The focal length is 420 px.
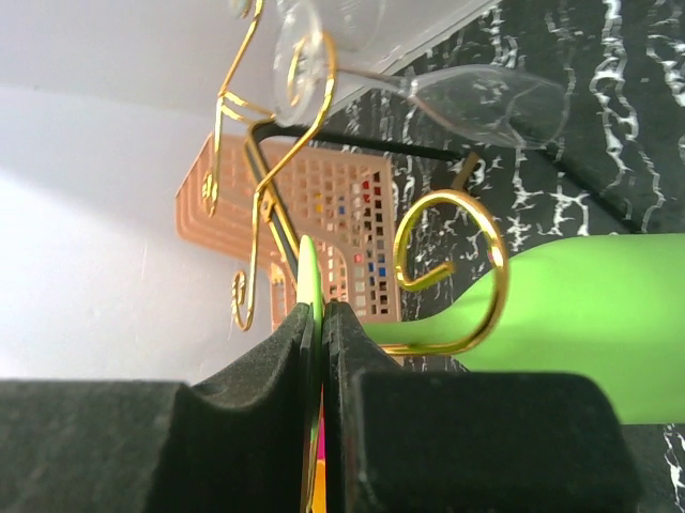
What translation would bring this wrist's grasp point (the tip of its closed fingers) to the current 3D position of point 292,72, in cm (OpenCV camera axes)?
(-2.2, -12.8, 9.8)

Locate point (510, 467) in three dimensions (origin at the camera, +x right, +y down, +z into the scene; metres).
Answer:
(0.012, 0.015, 0.030)

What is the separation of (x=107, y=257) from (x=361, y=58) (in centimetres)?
61.6

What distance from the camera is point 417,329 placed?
0.160m

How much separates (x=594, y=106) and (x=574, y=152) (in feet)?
0.139

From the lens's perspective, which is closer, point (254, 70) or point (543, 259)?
point (543, 259)

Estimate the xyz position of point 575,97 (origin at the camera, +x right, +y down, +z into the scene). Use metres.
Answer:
(0.219, -0.153, 0.393)

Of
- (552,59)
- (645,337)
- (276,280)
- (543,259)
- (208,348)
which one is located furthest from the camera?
(208,348)

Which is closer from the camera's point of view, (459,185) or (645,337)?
(645,337)

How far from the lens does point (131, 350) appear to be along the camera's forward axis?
2.822 ft

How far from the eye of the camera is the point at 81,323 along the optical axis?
2.682 ft

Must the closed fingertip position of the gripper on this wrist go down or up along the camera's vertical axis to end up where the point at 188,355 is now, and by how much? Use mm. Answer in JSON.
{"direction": "down", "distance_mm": 190}

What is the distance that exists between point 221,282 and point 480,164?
2.155 feet

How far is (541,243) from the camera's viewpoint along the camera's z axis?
1.323 feet

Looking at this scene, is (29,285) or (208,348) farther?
(208,348)

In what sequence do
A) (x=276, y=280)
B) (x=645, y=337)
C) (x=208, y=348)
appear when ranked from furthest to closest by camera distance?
(x=208, y=348), (x=276, y=280), (x=645, y=337)

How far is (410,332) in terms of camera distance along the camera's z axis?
0.525 feet

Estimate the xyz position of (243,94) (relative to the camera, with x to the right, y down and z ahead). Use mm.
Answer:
(-197, -329, 830)

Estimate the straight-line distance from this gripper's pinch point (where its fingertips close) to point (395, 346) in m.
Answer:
0.032

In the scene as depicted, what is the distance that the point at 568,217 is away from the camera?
378mm

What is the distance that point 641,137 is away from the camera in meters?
0.343

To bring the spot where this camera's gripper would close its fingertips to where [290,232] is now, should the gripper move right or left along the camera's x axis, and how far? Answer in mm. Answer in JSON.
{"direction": "left", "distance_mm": 27}

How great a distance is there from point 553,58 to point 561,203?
5.94 inches

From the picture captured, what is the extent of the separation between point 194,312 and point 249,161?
0.656m

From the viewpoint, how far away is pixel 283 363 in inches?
3.38

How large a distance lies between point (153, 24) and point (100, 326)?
0.569 metres

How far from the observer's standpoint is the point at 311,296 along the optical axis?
13.7 cm
